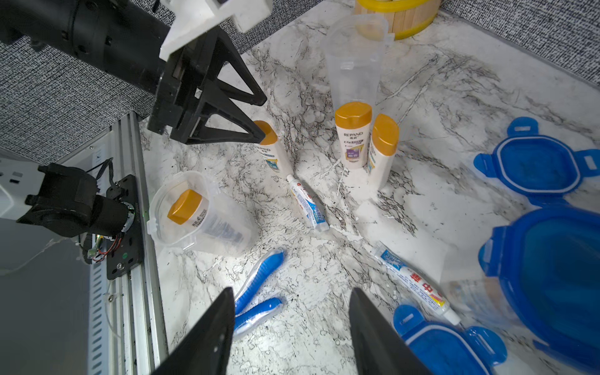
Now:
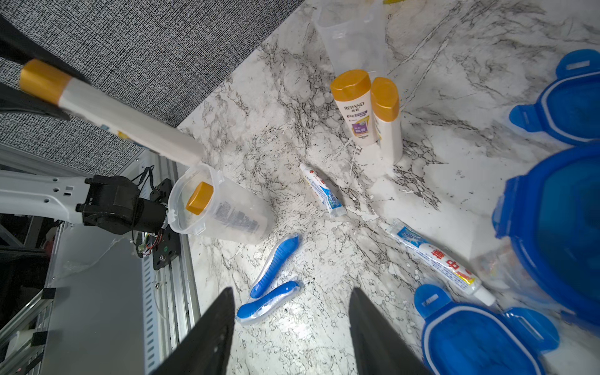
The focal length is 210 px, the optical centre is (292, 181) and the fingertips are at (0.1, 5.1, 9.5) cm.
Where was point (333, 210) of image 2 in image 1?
[317, 225]
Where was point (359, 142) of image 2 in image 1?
[347, 165]
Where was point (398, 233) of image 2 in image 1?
[381, 255]
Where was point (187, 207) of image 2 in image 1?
[170, 215]
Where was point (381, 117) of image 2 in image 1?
[380, 150]
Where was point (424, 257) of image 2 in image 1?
[404, 280]
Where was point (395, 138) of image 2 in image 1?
[386, 169]
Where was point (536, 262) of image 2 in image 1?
[521, 301]
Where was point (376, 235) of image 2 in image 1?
[359, 255]
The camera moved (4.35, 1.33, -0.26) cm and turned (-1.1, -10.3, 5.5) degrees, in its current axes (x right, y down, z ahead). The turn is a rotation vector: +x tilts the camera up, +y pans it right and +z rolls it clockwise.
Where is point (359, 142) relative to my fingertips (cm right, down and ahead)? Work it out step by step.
Same point in image 1: (347, 165)
Lens distortion: small
Without the rotation = (347, 165) rotated by (1.1, 10.3, -5.5) degrees = (388, 152)
Disparity in x = 388 - 359 = 29 px
Pixels from centre = 388 - 292 = 96 px
Depth = (focal length * move right - pixels from centre * move ahead) / disparity = (210 * 4.35 - 96 * (-0.26)) / 29 = (913.5 - (-24.96)) / 29 = 938.46 / 29 = 32.4 cm
Right of the camera: about 10.3 cm
Down from the camera: about -5.7 cm
From the fingertips = (right, down, depth) - fingertips = (10.3, -5.7, 32.4) - (0.1, 5.1, 9.5) = (10.2, -10.8, 22.9) cm
Would closing now pinch that exact spot? no
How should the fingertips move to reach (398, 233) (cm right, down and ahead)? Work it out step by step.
Same point in image 1: (381, 255)
Lens distortion: small
Without the rotation = (381, 255) rotated by (1.1, 10.3, -5.5) degrees = (436, 246)
Disparity in x = 436 - 398 = 38 px
Pixels from centre = 436 - 292 = 144 px
Depth = (focal length * move right - pixels from centre * move ahead) / disparity = (210 * 4.35 - 144 * (-0.26)) / 38 = (913.5 - (-37.44)) / 38 = 950.94 / 38 = 25.0 cm
Right of the camera: about 12.7 cm
Down from the camera: about 5.7 cm
From the fingertips = (right, down, depth) - fingertips = (12.7, 5.7, 25.0) - (0.1, 5.1, 9.5) = (12.6, 0.6, 15.5) cm
Would closing now pinch that exact spot? no
